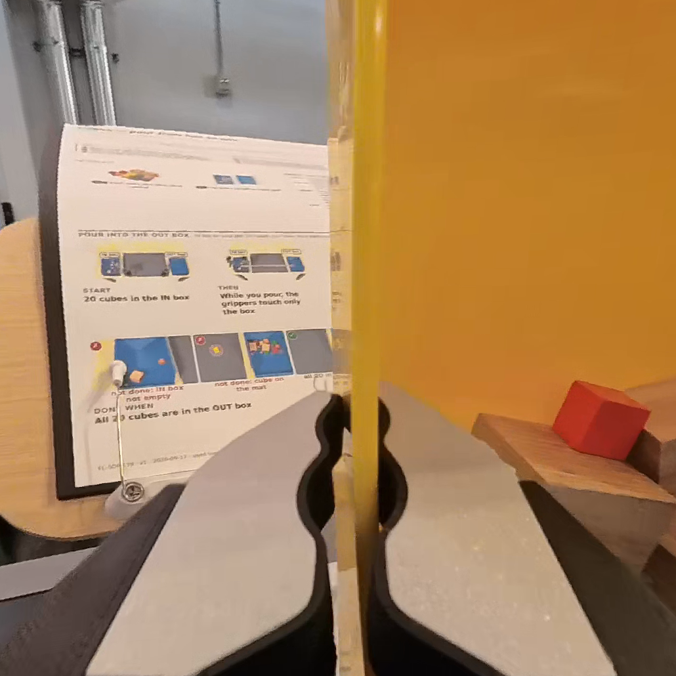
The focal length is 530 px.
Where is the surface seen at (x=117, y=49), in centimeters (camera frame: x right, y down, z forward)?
(-153.1, -194.3, 417.1)

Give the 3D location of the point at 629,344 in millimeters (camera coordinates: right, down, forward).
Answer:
(112, 4, 202)

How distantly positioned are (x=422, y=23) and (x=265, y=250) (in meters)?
0.266

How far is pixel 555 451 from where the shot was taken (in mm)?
170

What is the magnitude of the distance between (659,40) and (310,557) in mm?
208

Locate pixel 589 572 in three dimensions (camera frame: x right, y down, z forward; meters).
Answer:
(0.037, 0.034, 0.071)

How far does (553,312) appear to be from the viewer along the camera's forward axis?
196 millimetres

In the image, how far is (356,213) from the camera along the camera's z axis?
0.096 meters

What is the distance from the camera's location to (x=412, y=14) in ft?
0.590

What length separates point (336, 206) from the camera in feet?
0.451

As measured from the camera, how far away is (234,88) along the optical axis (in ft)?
14.821

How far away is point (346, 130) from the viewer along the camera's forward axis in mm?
104

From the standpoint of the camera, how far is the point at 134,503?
0.905 feet

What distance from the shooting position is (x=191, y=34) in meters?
4.352

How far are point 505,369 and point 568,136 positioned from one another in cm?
8.0
